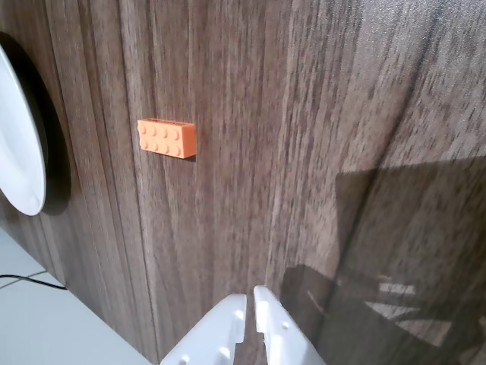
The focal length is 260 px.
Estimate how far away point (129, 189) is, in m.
0.201
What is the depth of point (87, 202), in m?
0.250
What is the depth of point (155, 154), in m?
0.170
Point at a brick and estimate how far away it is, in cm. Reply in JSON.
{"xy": [166, 139], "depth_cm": 14.4}
